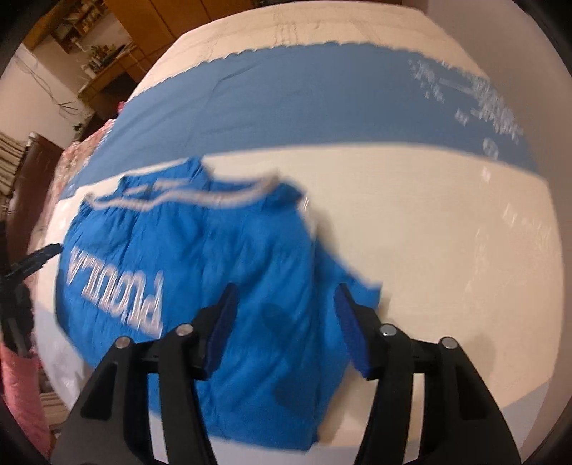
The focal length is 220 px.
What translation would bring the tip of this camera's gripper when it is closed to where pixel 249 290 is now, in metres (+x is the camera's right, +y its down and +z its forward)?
(-0.026, 0.001, 0.022)

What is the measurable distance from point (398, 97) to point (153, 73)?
0.68m

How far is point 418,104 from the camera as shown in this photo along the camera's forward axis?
0.773 ft

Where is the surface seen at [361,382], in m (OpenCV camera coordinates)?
(0.072, 0.137, 0.167)

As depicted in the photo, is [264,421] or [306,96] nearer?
[264,421]

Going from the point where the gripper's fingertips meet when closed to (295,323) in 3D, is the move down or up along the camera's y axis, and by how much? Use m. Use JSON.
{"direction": "down", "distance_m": 0.023}

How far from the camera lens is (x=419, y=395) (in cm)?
14.8

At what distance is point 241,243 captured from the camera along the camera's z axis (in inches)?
6.55

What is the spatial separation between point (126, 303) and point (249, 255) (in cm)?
15.1

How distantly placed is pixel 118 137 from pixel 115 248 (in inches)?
13.10

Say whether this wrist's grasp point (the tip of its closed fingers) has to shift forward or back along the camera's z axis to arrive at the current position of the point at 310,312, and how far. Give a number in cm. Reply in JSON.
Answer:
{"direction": "forward", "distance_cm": 2.3}

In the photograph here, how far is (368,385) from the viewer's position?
0.542 ft

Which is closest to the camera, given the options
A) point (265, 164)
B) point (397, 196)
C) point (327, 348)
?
point (327, 348)

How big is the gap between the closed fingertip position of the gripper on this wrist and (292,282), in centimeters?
2.6

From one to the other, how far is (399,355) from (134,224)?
279 mm

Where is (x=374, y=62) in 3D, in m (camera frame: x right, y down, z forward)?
(0.156, -0.305, 0.273)

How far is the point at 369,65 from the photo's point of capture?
27.2 cm

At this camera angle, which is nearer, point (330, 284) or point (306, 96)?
point (330, 284)

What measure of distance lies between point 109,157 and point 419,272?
578 mm

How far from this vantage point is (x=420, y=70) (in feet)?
0.84

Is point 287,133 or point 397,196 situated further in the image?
point 287,133

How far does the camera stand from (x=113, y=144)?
359 mm

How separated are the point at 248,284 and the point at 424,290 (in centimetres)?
16.3

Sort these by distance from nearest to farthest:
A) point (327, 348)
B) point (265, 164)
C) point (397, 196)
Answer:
point (327, 348), point (397, 196), point (265, 164)

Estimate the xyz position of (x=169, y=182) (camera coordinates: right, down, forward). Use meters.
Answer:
(-0.145, -0.069, 0.244)

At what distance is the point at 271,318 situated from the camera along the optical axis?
0.474 ft

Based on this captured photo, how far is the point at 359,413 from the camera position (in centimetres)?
15.8
